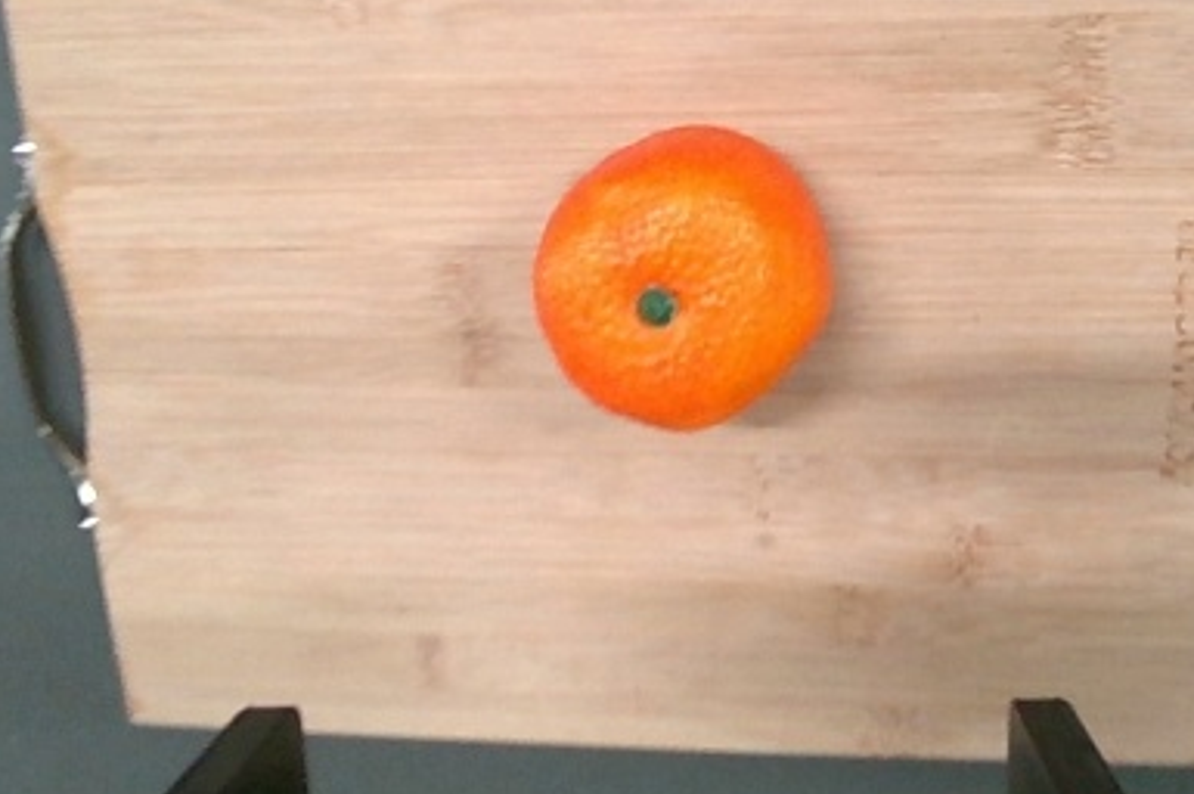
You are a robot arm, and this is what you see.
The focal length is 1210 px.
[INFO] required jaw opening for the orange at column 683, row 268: 6.9 cm.
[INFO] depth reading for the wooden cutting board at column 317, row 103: 30.9 cm.
